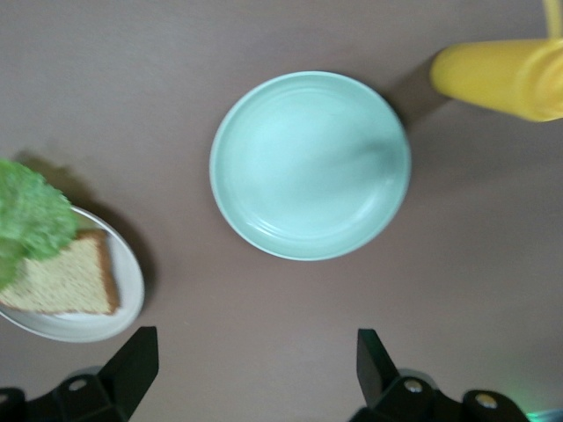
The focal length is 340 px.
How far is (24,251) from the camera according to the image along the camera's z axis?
374 millimetres

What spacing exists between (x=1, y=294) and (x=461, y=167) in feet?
1.810

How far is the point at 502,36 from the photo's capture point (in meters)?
0.315

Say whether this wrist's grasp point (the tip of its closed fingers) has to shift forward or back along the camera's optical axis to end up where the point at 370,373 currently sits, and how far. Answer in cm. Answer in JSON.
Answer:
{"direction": "back", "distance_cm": 3.8}

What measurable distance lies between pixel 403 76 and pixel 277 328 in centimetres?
34.3

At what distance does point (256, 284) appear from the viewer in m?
0.432

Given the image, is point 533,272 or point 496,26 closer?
point 496,26

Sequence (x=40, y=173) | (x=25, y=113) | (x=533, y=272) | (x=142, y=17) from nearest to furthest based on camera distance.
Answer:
(x=142, y=17), (x=25, y=113), (x=40, y=173), (x=533, y=272)

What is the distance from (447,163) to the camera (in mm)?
366

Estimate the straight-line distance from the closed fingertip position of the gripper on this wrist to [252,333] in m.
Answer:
0.323

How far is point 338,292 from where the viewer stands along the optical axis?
1.437 ft

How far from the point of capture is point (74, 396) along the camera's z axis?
0.099 m

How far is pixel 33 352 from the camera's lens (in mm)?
480

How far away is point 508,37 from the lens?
31.5 cm

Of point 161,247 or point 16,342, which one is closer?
point 161,247

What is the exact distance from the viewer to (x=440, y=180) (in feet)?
1.227

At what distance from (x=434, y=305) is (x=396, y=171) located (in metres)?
0.208

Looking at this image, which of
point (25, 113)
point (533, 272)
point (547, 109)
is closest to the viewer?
point (547, 109)

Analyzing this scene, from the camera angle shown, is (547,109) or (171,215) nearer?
(547,109)

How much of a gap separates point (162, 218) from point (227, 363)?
24.1 cm

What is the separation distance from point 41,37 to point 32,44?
0.038ft

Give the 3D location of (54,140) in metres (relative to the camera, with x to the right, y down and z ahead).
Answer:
(-0.241, -0.076, 0.355)

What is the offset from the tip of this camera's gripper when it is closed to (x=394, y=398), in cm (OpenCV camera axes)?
(4.4, -0.5, -6.4)

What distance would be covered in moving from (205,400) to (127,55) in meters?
0.486

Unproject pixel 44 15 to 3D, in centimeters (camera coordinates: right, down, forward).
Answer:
(-21.8, -18.0, 30.8)

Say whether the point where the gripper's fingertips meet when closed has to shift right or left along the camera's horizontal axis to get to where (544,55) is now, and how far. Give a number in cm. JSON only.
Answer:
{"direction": "right", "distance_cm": 16.1}

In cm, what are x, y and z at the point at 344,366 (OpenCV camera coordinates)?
(8.8, 22.4, 49.4)
